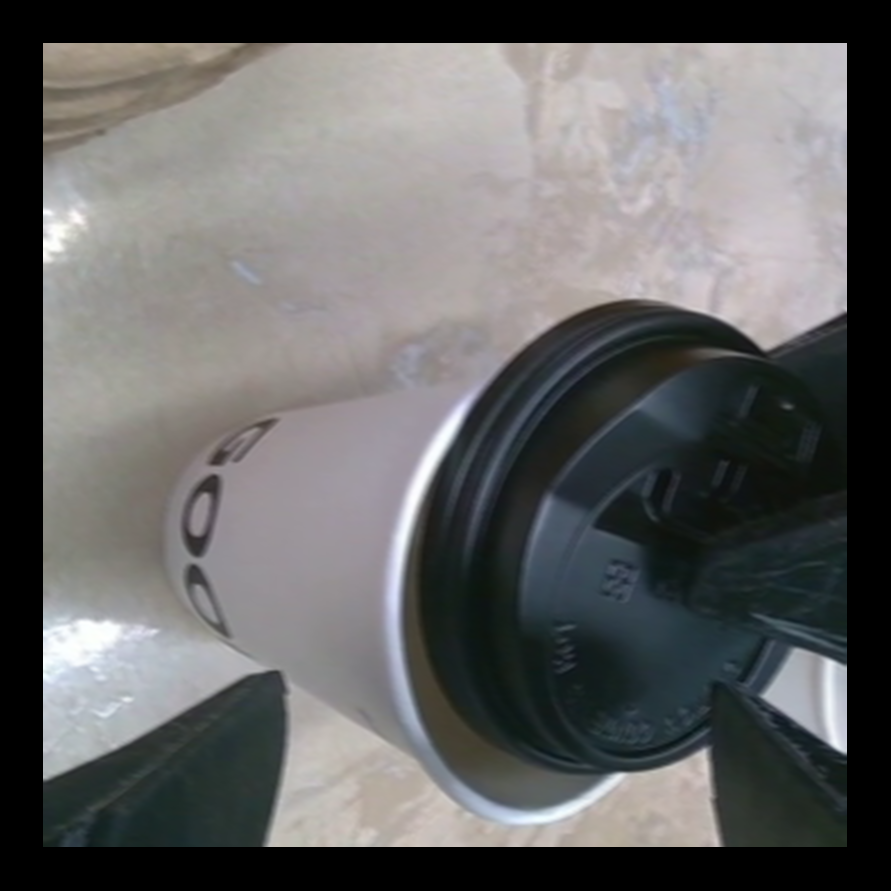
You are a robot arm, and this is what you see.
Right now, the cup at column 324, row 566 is 3.6 centimetres from the gripper tips.
